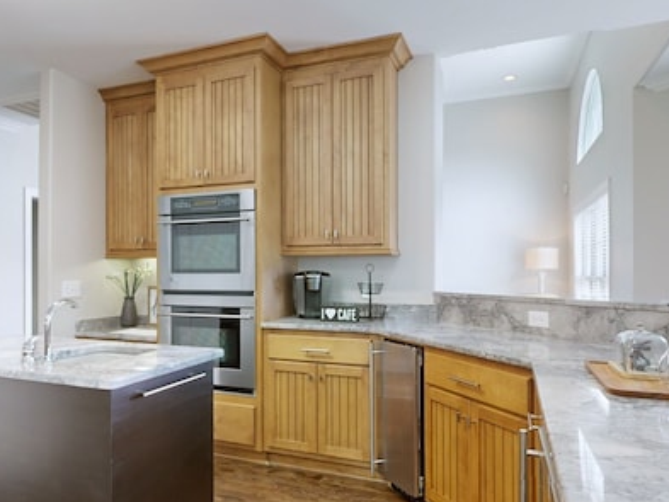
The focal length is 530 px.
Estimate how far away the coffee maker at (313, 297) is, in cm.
342.4
